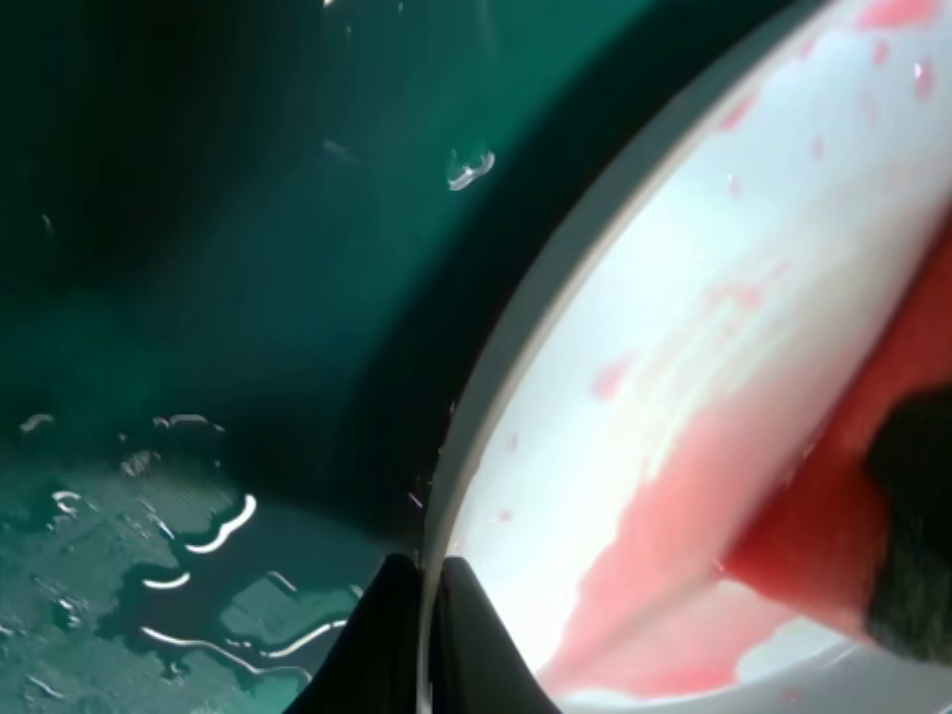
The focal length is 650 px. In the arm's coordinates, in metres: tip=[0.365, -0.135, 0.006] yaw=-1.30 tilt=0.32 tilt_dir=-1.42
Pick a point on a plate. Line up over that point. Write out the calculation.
Plate: pixel (683, 340)
Where the gripper would land: (401, 541)
Error right in the image ≈ 0.042 m
Error up in the image ≈ 0.033 m
Image right, in the arm's axes = (cos(yaw), sin(yaw)) = (cos(-1.30), sin(-1.30)) = (0.267, -0.964)
Image up, in the arm's axes = (-sin(yaw), cos(yaw)) = (0.964, 0.267)
Move = error right * image right + error up * image up = 0.042 * (0.267, -0.964) + 0.033 * (0.964, 0.267) = (0.043, -0.032) m
Target = tip + move = (0.365, -0.135) + (0.043, -0.032) = (0.408, -0.167) m
Distance to move = sqrt(0.043^2 + (-0.032)^2) = 0.054 m
Lined up to begin with (within 0.02 m)? 0.054 >= 0.02, so no
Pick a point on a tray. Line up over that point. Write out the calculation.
Tray: pixel (86, 556)
Where the gripper would land: (401, 541)
Error right in the image ≈ -0.044 m
Error up in the image ≈ 0.010 m (measured in the arm's xy plane; from this camera angle, the point appears below the landing spot)
Image right, in the arm's axes = (cos(yaw), sin(yaw)) = (cos(-1.30), sin(-1.30)) = (0.267, -0.964)
Image up, in the arm's axes = (-sin(yaw), cos(yaw)) = (0.964, 0.267)
Move = error right * image right + error up * image up = -0.044 * (0.267, -0.964) + 0.010 * (0.964, 0.267) = (-0.002, 0.045) m
Target = tip + move = (0.365, -0.135) + (-0.002, 0.045) = (0.363, -0.090) m
Distance to move = sqrt((-0.002)^2 + 0.045^2) = 0.045 m
Lined up to begin with (within 0.02 m)? 0.045 >= 0.02, so no
